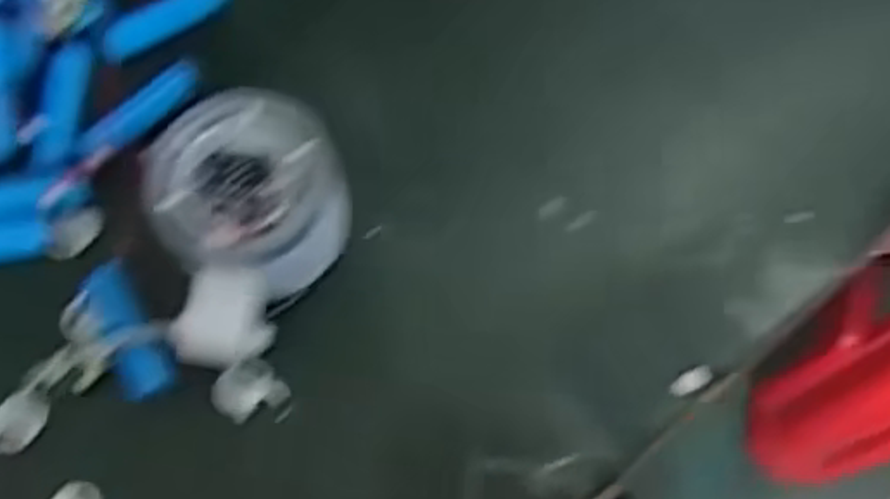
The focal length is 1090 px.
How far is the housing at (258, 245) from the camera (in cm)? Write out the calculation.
Edges: (235, 87), (235, 362)
Actual size ≈ 9.3 cm
Apparent size = 362 - 87 = 275 px
Distance = focal length * actual size / apparent size = 1090 * 9.3 / 275 = 36.9 cm
